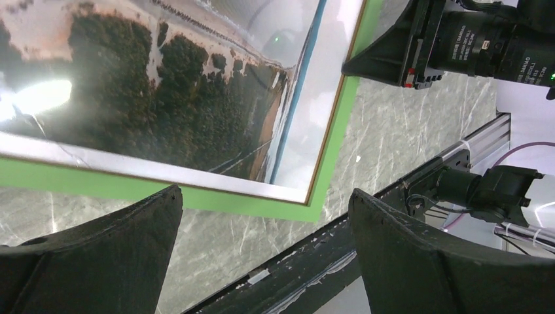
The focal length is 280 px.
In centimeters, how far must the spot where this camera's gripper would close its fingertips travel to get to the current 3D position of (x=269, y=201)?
20.0

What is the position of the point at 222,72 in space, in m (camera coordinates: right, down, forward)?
(-0.055, -0.087, 0.285)

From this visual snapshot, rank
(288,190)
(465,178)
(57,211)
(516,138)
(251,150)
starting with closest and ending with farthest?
1. (57,211)
2. (251,150)
3. (288,190)
4. (465,178)
5. (516,138)

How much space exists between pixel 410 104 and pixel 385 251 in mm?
424

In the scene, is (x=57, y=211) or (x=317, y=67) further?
(x=317, y=67)

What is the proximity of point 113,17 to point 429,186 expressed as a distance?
1.747 ft

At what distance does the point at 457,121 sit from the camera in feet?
1.789

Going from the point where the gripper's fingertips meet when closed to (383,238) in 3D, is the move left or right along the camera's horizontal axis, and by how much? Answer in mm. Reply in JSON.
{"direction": "right", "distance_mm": 44}

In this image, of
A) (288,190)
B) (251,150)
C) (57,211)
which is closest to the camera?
(57,211)

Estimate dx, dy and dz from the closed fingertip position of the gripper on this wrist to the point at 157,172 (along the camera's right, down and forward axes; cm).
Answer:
(-10.9, -0.4, 12.2)

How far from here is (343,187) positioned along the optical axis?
41.6 cm

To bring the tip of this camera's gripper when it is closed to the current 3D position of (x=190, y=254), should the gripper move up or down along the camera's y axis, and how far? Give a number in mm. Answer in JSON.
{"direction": "down", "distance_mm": 89}

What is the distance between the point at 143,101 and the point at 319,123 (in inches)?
8.01

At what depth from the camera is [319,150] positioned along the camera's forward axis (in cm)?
36.8

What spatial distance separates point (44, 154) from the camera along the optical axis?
228 millimetres

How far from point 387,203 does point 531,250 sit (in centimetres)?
51.5

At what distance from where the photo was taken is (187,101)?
27.3 centimetres

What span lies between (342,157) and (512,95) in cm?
52.1

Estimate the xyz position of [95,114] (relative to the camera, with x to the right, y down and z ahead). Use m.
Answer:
(-0.157, -0.038, 0.242)

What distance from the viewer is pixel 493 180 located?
1.441ft

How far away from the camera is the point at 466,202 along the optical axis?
47.5 cm

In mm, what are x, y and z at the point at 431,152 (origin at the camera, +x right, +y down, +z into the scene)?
(286, -12, 519)

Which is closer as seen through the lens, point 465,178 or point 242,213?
point 242,213

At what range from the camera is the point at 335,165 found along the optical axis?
1.310 feet

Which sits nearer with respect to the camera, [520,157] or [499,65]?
[499,65]

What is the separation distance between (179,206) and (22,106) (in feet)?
0.579

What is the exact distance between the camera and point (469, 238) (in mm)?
658
